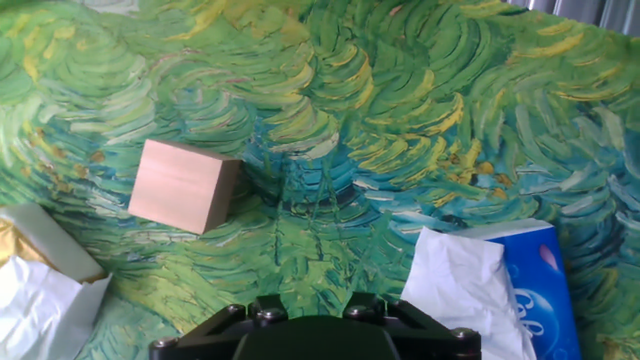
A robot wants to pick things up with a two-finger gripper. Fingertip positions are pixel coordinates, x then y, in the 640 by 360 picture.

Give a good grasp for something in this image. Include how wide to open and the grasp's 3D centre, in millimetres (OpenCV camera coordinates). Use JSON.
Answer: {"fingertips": [[176, 237], [201, 131]], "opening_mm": 89, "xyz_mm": [-109, 7, 369]}

